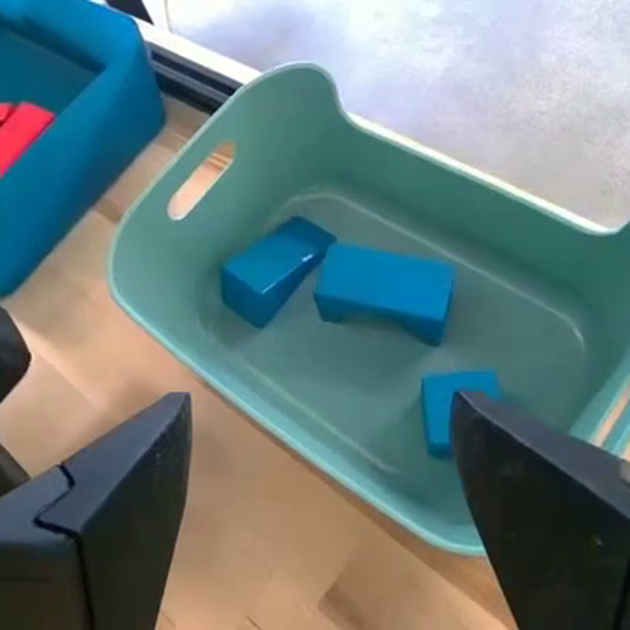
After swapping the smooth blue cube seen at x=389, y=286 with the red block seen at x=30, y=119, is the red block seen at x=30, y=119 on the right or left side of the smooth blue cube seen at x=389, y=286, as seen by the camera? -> Right.
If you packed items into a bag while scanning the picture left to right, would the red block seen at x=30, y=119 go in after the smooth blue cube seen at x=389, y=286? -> No.
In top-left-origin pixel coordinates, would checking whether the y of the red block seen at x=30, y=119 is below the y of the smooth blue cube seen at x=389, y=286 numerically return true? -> Yes.
